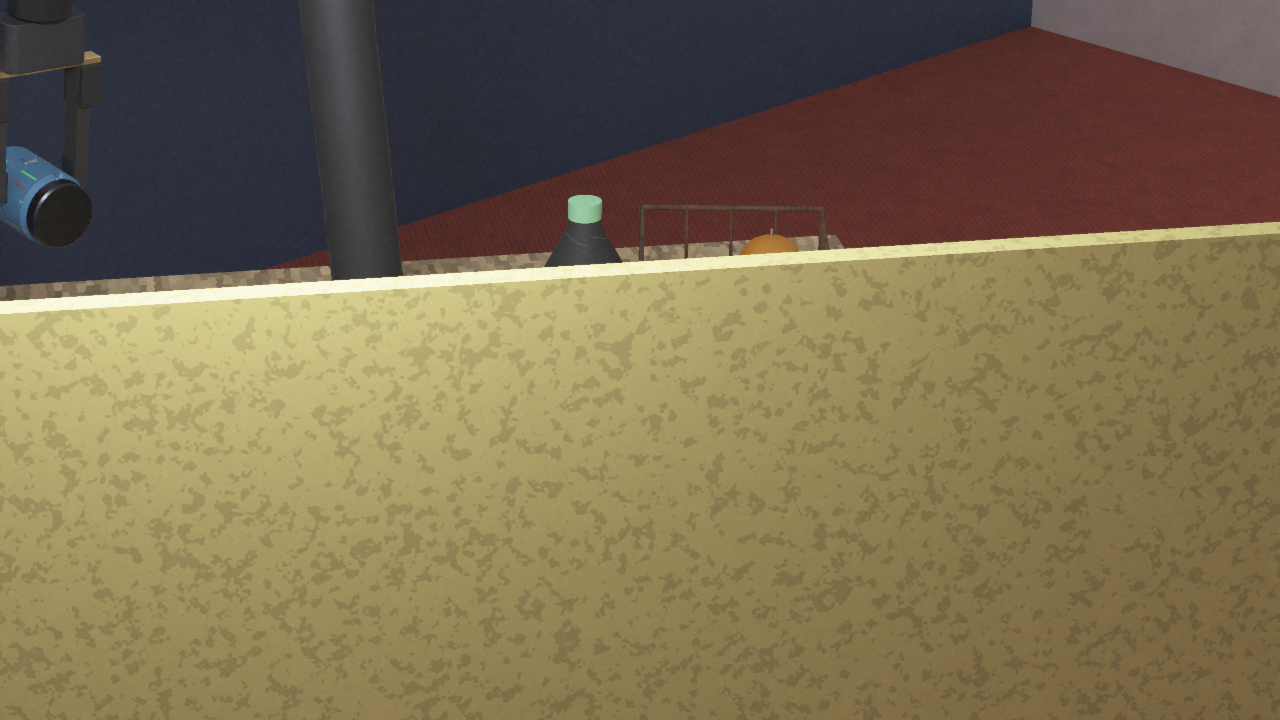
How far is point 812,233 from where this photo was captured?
221.06 inches

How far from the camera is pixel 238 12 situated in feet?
17.073

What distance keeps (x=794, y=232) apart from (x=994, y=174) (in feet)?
1.746

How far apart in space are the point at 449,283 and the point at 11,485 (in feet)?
0.990

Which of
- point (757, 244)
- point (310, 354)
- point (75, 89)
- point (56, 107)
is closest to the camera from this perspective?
point (310, 354)

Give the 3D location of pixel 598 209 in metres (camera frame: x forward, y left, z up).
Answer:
(2.614, 0.037, 0.134)

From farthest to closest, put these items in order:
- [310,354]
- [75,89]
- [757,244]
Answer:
[757,244] > [75,89] > [310,354]

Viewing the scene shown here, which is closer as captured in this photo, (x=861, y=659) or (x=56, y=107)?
(x=861, y=659)

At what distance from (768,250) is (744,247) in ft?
0.117

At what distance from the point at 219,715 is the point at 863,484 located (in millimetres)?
452

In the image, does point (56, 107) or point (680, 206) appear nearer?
point (680, 206)

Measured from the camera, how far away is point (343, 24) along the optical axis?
2347mm

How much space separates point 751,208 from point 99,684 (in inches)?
57.92

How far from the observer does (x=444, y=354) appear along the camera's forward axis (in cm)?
186.2

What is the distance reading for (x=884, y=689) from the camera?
2.025m

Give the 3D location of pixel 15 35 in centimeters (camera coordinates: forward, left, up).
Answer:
(265.5, 56.3, 29.3)

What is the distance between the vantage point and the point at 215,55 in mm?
5197

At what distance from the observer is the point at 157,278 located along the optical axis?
326.2 cm

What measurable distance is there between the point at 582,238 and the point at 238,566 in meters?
0.788

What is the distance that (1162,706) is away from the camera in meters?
2.074

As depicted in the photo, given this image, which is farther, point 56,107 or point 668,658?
point 56,107

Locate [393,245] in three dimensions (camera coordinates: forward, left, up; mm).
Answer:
(2423, 203, 94)

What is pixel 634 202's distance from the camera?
575.8cm
